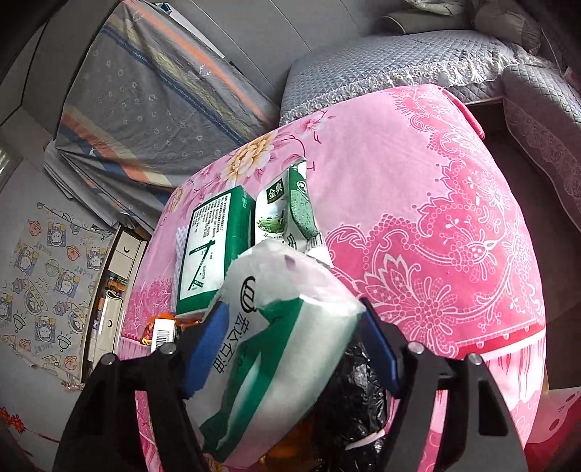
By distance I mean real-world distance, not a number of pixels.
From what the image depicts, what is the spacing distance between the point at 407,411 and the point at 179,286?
0.240 m

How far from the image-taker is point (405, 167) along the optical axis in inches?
7.50

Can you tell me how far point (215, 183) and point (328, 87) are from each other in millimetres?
575

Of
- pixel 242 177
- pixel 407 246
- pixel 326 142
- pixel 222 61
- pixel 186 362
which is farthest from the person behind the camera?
pixel 222 61

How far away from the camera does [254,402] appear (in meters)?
0.083

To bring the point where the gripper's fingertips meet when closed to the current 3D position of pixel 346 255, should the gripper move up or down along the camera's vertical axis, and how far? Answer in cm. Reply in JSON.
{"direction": "up", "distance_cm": 2.9}

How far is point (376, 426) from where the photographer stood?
0.087 m

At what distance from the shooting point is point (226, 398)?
9.6 centimetres

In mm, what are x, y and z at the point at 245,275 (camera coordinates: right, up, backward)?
(-23, -14, -110)

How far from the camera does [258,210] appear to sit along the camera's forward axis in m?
0.249

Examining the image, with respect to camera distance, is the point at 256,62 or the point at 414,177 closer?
the point at 414,177

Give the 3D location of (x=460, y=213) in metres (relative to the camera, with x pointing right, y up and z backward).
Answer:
(0.138, 0.028, -0.142)

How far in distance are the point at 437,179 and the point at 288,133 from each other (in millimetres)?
269

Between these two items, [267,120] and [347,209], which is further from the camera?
[267,120]

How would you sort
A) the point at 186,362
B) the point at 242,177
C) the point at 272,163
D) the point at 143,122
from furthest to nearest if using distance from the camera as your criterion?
the point at 143,122 > the point at 242,177 > the point at 272,163 > the point at 186,362

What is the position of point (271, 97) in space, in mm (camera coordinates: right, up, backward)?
(-149, 1167, -1450)

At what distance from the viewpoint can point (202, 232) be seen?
0.807ft

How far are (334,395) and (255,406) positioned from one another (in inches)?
1.78

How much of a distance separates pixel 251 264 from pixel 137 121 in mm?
1588

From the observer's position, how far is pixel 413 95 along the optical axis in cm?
23.7

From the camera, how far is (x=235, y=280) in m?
0.115

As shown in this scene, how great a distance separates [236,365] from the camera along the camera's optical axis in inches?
3.83

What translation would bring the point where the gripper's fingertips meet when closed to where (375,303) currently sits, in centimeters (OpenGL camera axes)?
(6.3, -0.6, -2.8)

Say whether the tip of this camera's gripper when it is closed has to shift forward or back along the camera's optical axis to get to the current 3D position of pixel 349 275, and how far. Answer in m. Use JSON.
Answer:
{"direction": "forward", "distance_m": 0.052}

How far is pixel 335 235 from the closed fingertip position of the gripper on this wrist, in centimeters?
10.0

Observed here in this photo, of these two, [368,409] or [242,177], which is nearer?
[368,409]

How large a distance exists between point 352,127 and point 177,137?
1345 millimetres
